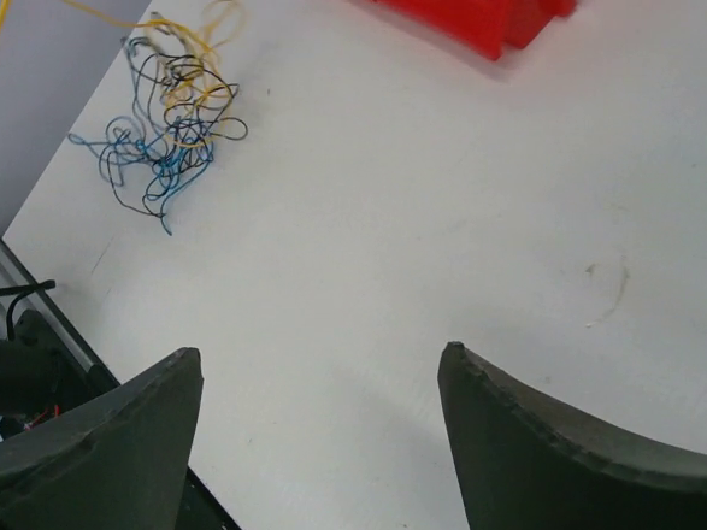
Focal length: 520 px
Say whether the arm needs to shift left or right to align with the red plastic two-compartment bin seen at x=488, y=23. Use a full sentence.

For alignment with the red plastic two-compartment bin seen at x=488, y=23, the direction of travel is right.

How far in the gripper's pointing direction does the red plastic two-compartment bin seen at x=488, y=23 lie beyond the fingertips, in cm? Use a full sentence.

Counting only the direction the gripper points, the red plastic two-compartment bin seen at x=488, y=23 is ahead of the jaw tips by 23 centimetres.

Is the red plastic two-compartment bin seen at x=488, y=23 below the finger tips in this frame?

No.

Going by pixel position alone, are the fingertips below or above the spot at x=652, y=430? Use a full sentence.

In the frame, the fingertips are above the spot at x=652, y=430.

